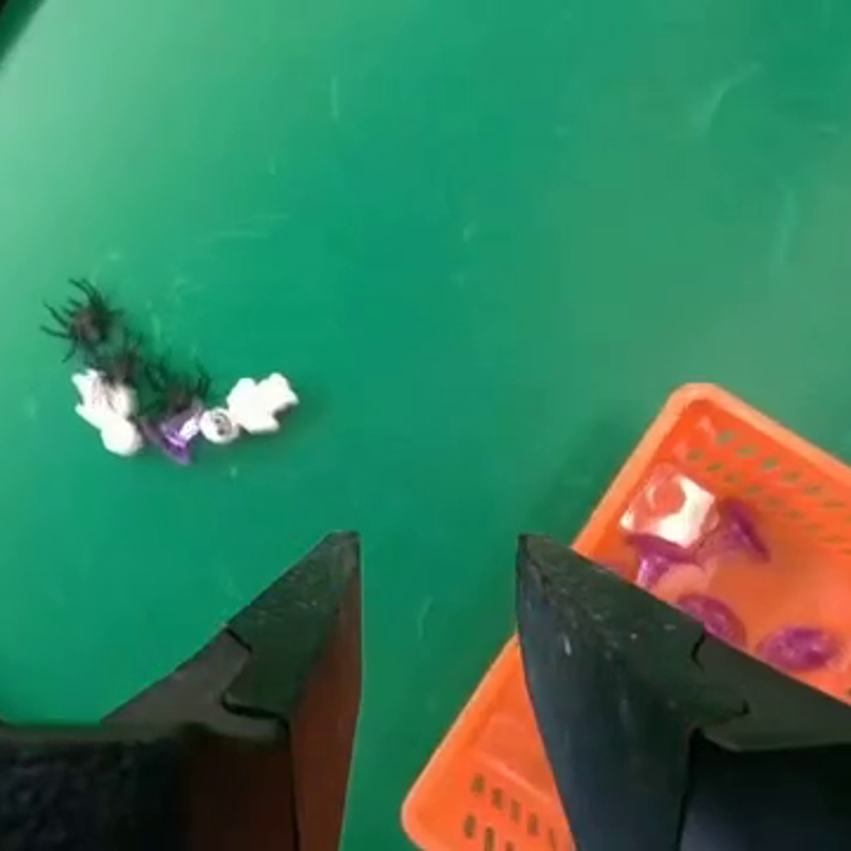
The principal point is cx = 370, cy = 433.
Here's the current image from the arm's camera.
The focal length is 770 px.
1. the fingertips are the origin. camera axes are x right, y down, z forward. where is the black plastic spider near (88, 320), in centimetres?
(-12.1, -6.3, 19.2)
